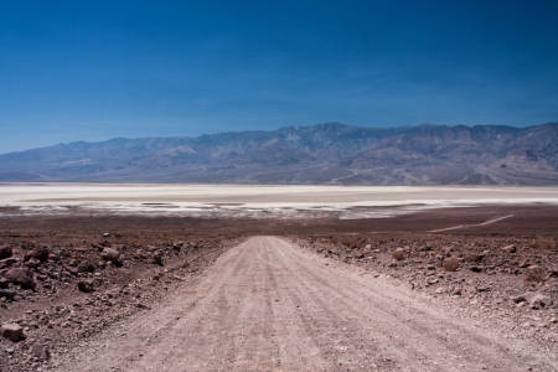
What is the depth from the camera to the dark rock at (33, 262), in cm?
819.5
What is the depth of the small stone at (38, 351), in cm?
453.1
